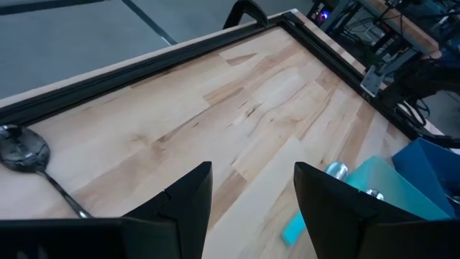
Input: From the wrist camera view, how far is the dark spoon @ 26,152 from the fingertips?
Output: The gap between the jaw tips and the dark spoon @ 26,152 is about 24.1 centimetres.
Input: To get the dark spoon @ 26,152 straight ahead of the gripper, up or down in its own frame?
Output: In the gripper's frame, pointing straight at the dark spoon @ 26,152 requires the gripper to move down.
